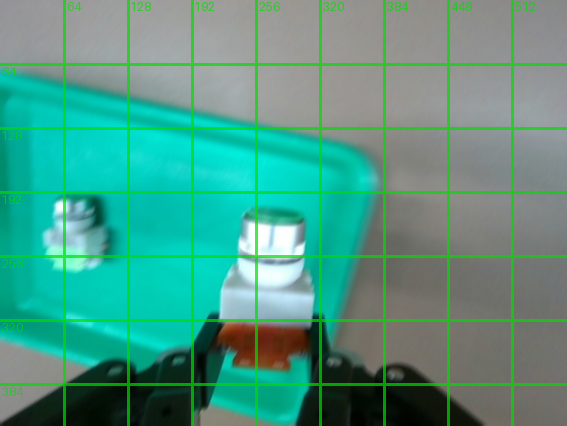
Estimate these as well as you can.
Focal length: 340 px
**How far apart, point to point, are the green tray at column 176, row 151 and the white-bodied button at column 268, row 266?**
Measured in 3D, the distance from the green tray at column 176, row 151 to the white-bodied button at column 268, row 266 is 18.2 centimeters.

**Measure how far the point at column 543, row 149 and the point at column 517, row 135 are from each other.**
Measured in 3D, the distance from the point at column 543, row 149 to the point at column 517, row 135 is 2.1 centimeters.

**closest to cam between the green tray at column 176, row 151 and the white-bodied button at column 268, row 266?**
Measured from the camera, the closer of the green tray at column 176, row 151 and the white-bodied button at column 268, row 266 is the white-bodied button.

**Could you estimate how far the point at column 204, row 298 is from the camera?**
In camera coordinates, the point at column 204, row 298 has a depth of 31.2 centimeters.

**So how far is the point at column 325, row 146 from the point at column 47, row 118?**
The Euclidean distance from the point at column 325, row 146 to the point at column 47, row 118 measures 23.7 centimeters.

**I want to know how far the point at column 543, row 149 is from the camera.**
The camera depth at the point at column 543, row 149 is 23.8 centimeters.

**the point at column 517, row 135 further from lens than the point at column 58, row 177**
no

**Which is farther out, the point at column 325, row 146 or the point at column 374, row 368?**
Comparing how far the point at column 325, row 146 and the point at column 374, row 368 are from the camera, the farther is the point at column 374, row 368.

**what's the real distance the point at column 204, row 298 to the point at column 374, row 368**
The direct distance between the point at column 204, row 298 and the point at column 374, row 368 works out to 16.5 centimeters.

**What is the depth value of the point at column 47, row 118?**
In this image, the depth of the point at column 47, row 118 is roughly 28.7 centimeters.

